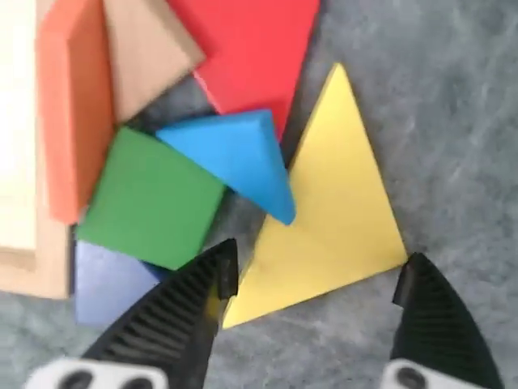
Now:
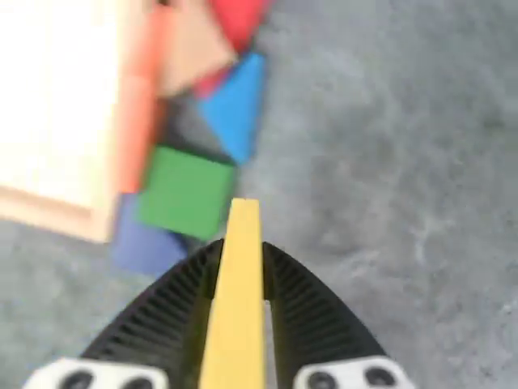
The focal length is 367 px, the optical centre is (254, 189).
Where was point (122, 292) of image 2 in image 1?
hidden
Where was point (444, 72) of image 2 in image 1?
out of view
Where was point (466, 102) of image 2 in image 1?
out of view
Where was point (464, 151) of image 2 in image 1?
out of view
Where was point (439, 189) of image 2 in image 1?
out of view
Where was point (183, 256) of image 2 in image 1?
hidden
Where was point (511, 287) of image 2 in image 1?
out of view
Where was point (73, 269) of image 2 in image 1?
[41, 331]
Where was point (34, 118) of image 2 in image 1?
out of view
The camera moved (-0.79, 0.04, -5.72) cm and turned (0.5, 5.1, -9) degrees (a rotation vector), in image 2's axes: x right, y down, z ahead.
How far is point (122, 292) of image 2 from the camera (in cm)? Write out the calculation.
Match in image 1: hidden, so can't triangulate
Depth by eye ≈ 19.5 cm
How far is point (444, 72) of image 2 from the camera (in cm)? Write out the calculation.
Match in image 1: out of view, so can't triangulate
Depth by eye ≈ 16.2 cm
